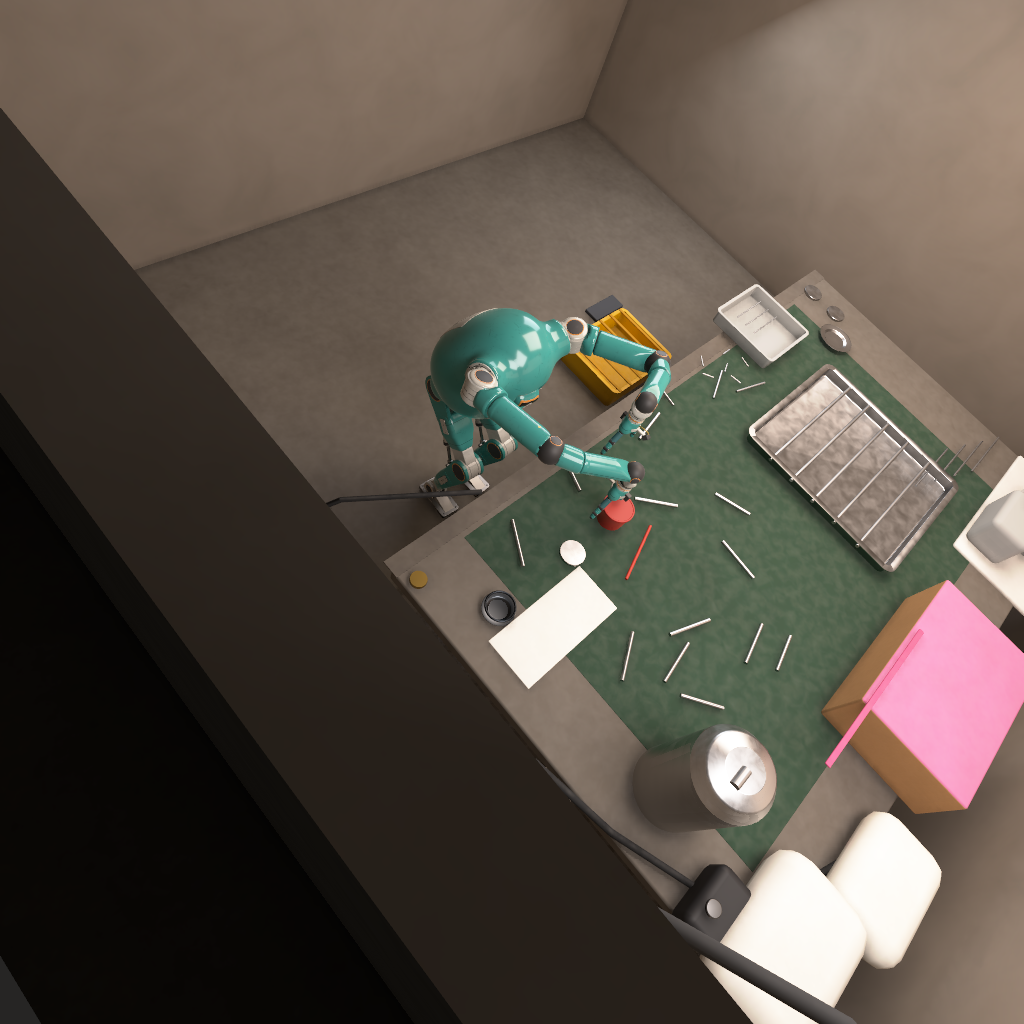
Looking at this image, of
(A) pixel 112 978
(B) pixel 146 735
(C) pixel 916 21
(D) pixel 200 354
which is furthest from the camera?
(C) pixel 916 21

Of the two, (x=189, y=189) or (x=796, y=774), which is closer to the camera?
(x=796, y=774)

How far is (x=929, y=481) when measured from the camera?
314.2 centimetres

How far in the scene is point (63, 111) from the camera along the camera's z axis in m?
2.60

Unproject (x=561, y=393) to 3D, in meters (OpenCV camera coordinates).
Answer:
(0.272, -0.651, 3.748)

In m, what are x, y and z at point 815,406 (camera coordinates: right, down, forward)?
(1.408, -0.489, 3.165)

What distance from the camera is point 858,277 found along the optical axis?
419.7 cm

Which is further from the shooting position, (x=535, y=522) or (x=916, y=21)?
(x=916, y=21)

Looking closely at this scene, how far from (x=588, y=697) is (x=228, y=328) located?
250.0 cm

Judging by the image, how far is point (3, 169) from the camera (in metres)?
0.52

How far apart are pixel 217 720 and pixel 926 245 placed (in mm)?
4445

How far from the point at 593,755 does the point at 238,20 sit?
3.15 metres

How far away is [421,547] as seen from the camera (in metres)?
2.31

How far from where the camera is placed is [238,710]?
391 mm

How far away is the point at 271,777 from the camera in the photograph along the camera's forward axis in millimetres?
481

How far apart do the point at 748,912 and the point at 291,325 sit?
10.316 feet

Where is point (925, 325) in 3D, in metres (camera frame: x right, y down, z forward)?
(2.462, -1.110, 4.062)

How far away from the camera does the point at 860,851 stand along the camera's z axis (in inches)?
83.66

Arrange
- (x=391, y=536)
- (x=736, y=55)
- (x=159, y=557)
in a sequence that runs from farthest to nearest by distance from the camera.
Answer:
(x=736, y=55) > (x=391, y=536) > (x=159, y=557)

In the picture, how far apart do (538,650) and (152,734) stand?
4.777 feet

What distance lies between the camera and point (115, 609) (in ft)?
8.65

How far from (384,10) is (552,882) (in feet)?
12.65

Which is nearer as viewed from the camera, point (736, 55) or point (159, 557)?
point (159, 557)
